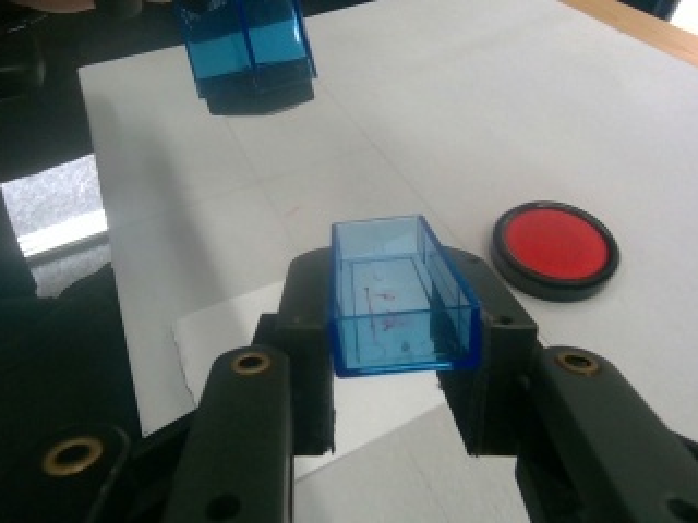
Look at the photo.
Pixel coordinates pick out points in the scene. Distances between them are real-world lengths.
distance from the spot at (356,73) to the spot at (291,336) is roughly 15.7 inches
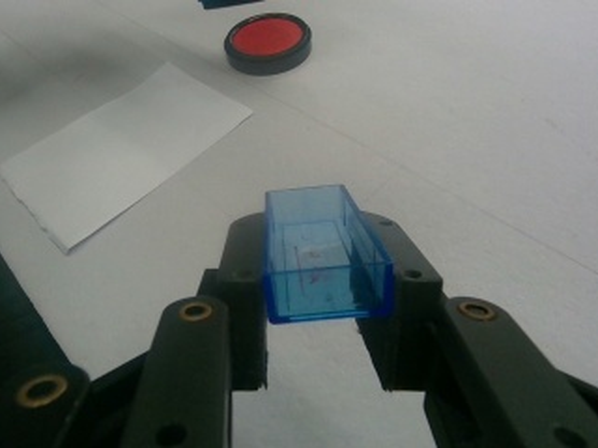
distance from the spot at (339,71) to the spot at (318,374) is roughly 8.6 inches
